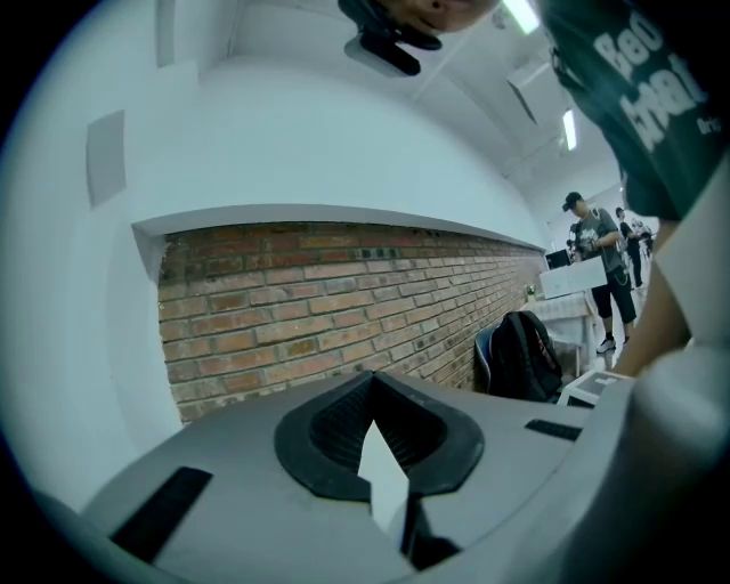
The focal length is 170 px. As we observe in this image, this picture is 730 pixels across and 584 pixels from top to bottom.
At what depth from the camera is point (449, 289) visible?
2.901 feet

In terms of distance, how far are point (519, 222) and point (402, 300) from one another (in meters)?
2.269

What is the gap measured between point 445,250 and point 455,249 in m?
0.119

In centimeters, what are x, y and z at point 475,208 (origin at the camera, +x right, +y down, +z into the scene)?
(76.4, -56.2, 102.4)

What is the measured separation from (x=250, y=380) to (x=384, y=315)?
509 millimetres

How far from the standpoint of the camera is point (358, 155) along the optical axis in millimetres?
630

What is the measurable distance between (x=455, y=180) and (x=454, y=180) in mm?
22

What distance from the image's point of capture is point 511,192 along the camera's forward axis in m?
2.109

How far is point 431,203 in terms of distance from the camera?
30.19 inches

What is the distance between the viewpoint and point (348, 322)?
59.3 cm

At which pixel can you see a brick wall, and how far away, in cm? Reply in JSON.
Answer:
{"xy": [341, 307], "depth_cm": 59.6}

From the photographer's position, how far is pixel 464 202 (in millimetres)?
966

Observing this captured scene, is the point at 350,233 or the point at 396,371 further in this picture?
the point at 350,233

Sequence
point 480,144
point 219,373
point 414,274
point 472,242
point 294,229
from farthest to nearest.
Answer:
1. point 480,144
2. point 472,242
3. point 414,274
4. point 294,229
5. point 219,373

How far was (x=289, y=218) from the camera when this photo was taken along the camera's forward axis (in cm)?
52.3

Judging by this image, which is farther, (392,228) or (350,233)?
(392,228)

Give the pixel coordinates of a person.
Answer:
[608,242]

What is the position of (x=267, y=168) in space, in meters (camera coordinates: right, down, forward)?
(-0.313, -0.383, 0.440)

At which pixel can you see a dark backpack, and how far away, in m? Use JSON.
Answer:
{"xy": [521, 354], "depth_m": 0.604}

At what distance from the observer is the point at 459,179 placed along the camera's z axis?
1046mm
